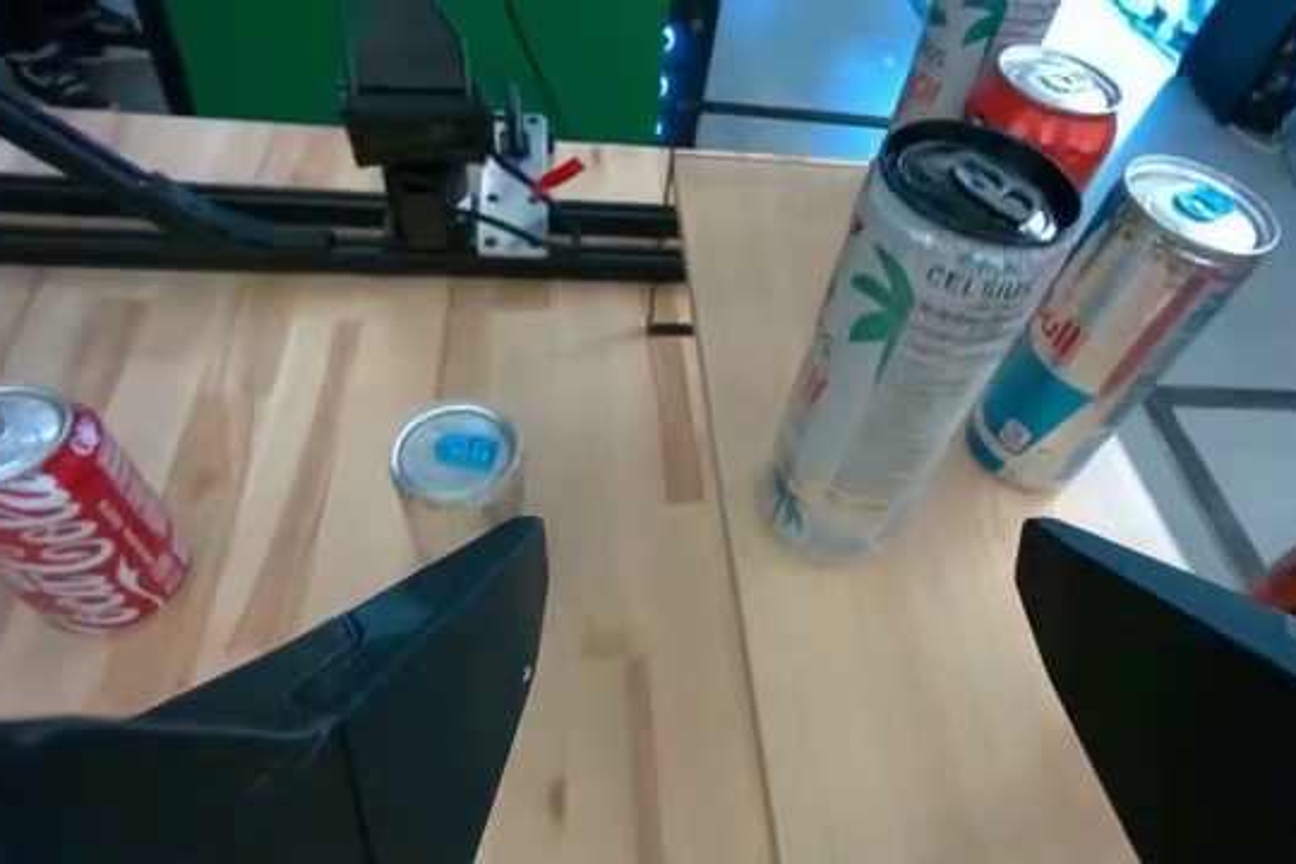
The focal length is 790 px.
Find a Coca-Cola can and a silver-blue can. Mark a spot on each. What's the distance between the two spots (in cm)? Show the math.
Coca-Cola can: pixel (66, 519), depth ≈ 31.4 cm
Silver-blue can: pixel (1119, 313), depth ≈ 26.7 cm
Offset across the image ≈ 41.1 cm
Depth offset = 31.4 - 26.7 = 4.7 cm
Total distance = √(offset across the image² + depth offset²) = √(41.1² + 4.7²) = 41.4 cm
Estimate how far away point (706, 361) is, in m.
0.362
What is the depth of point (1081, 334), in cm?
28.0
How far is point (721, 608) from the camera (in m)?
0.442
